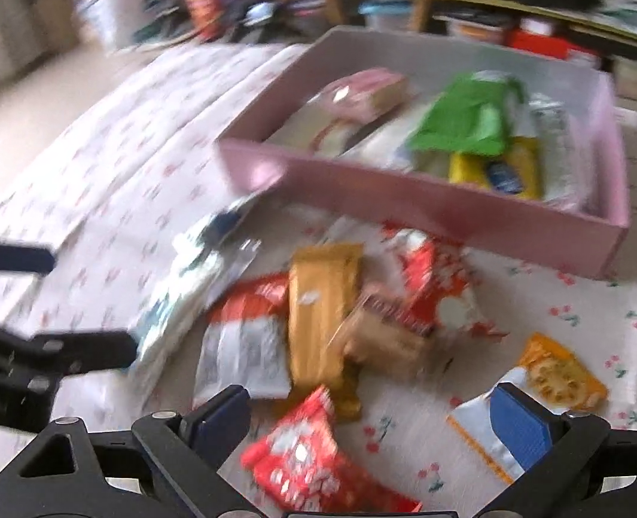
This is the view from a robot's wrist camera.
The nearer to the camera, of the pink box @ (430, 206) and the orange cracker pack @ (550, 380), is the orange cracker pack.
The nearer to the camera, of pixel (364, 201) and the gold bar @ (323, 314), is the gold bar @ (323, 314).
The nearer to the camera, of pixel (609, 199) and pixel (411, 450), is pixel (411, 450).
